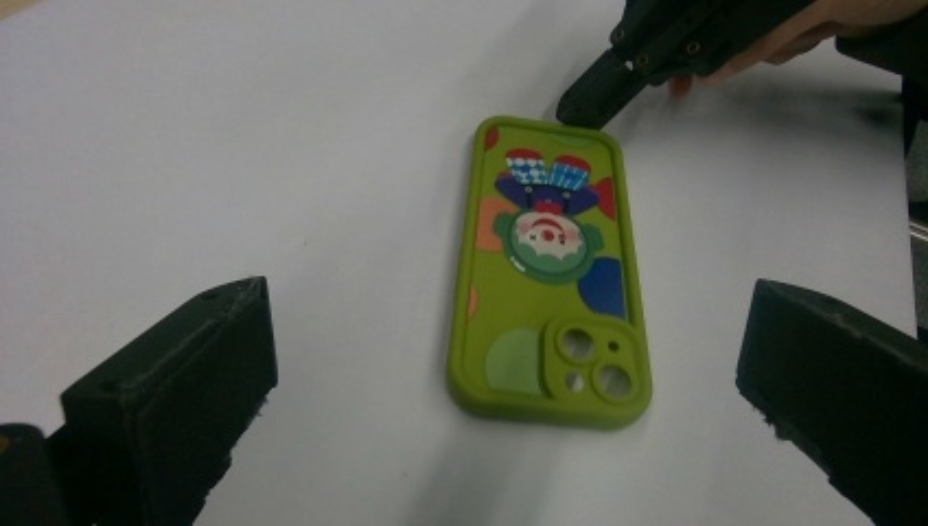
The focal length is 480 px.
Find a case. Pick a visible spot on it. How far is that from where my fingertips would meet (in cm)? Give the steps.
Where the fingertips would meet: pixel (504, 294), depth ≈ 11.4 cm
Case: pixel (548, 272), depth ≈ 19.3 cm
Forward = object depth - fingertip depth = 19.3 - 11.4 = 7.9 cm
Right of the fingertips ≈ 2.4 cm
Down from the fingertips ≈ -0.4 cm
Distance = sqrt(forward^2 + right^2 + down^2) = sqrt(7.9^2 + 2.4^2 + (-0.4)^2) = 8.3 cm
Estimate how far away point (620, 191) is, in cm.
22.2
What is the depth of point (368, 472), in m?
0.159
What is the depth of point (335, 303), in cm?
19.1
